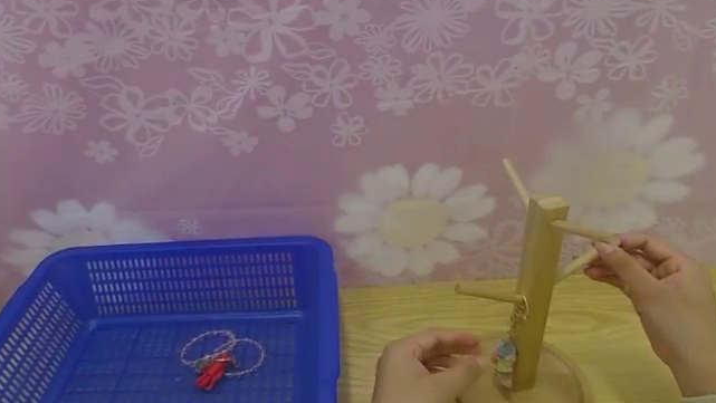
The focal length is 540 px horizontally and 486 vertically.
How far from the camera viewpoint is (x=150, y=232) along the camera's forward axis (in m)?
0.630

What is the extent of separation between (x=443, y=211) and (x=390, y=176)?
0.087m

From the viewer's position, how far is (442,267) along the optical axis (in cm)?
69.8

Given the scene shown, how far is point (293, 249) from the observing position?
2.056 ft

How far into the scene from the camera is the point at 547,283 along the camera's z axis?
18.72 inches

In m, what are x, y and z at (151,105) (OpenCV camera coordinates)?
(-0.206, -0.106, 0.510)

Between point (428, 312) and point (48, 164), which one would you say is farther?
point (428, 312)

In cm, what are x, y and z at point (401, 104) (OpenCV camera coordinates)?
(4.3, -10.8, 53.4)

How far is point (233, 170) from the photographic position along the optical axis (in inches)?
22.44

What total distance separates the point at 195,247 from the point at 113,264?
108 millimetres

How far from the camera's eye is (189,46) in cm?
47.2

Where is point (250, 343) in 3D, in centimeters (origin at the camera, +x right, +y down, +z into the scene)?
(-12.2, 17.5, 62.3)

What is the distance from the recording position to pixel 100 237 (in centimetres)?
62.9

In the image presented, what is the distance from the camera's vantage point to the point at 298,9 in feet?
1.500

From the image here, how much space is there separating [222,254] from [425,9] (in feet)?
1.237

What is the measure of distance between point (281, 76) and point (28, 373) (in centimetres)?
42.9

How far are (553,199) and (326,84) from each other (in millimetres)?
229

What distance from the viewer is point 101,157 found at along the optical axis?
54.7 cm

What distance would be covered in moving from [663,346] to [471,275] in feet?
0.859
